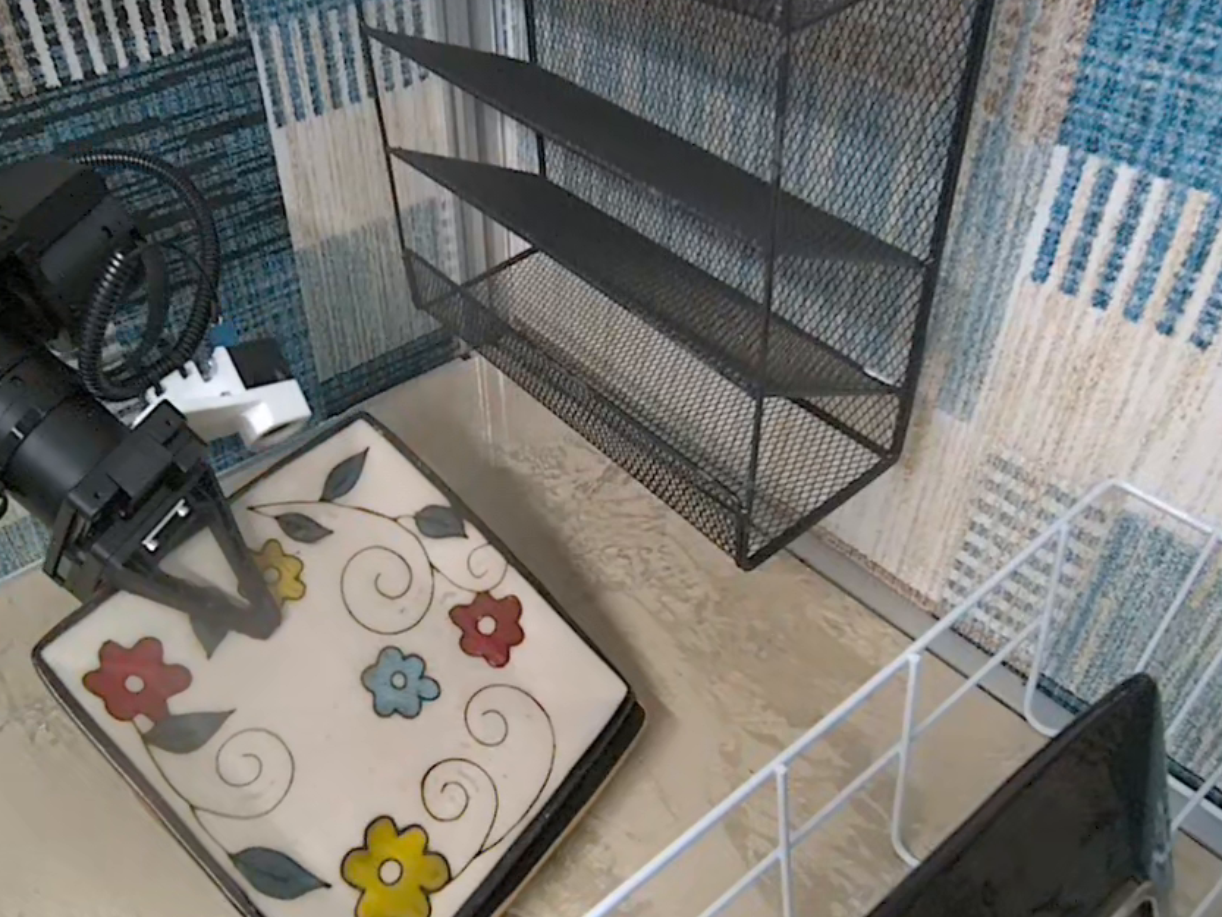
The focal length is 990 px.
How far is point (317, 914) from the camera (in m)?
0.456
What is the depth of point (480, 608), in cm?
54.5
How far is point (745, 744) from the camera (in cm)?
54.4
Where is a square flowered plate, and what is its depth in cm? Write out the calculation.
Position in the image: (373, 760)
Opposite edges: (192, 853), (511, 561)
Size in pixels = sqrt((511 - 192)^2 + (853 - 561)^2) = 432 px
Physical size ≈ 21.7 cm
Distance from the camera = focal length * physical size / size in pixels = 990 * 21.7 / 432 = 49.7 cm
